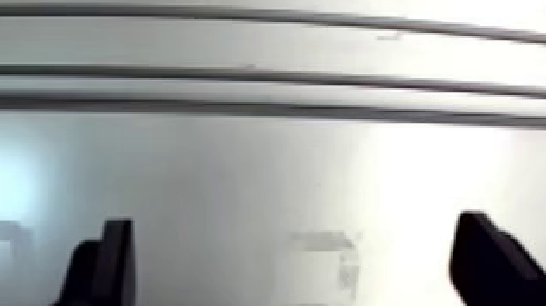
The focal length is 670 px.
Input: distance from point (x=19, y=303) to the smooth plate at (x=194, y=196), in cm?
Output: 19.9 cm.
Input: Please compute the straight-line distance between point (x=9, y=258) and point (x=182, y=30). Give it in cm.
Output: 25.7 cm.
Input: What's the camera depth reading for the smooth plate at (x=194, y=196), in cm?
Output: 56.1 cm.
Input: How far off is point (x=111, y=178) from whoever took this picture, in cm?
Output: 54.3 cm.
